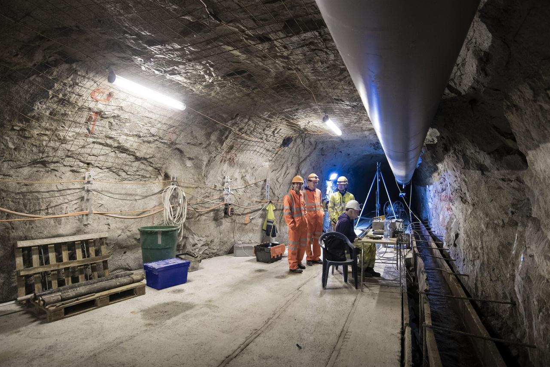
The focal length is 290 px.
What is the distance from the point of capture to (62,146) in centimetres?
455

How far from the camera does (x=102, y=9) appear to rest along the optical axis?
9.62ft

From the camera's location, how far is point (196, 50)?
382 centimetres

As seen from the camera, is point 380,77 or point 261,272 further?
point 261,272

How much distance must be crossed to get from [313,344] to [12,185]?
4578mm

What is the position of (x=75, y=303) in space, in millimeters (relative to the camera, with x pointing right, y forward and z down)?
(-2511, 3688, 1505)

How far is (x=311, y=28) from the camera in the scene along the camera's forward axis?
3.40 meters

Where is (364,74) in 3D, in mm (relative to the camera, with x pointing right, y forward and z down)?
(473, 1539, -572)

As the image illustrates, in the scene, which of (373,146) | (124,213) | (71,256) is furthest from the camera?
(373,146)

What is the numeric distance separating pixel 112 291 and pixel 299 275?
3086mm

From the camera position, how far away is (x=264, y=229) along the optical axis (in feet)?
28.4

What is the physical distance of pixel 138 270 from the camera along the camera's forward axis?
5735mm

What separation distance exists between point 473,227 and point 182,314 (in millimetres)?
4581

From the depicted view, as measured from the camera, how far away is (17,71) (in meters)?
3.47

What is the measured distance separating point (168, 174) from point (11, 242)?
284 cm

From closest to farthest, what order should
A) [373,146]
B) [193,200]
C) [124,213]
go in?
[124,213] < [193,200] < [373,146]

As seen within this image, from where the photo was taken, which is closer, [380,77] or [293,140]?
[380,77]

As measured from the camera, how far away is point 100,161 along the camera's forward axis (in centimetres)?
516

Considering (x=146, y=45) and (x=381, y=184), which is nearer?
(x=146, y=45)

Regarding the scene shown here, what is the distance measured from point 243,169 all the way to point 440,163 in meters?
4.92

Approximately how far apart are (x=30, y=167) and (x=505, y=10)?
5.68m

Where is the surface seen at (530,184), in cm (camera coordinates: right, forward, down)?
(218, 249, 1)

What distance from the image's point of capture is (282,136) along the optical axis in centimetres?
852
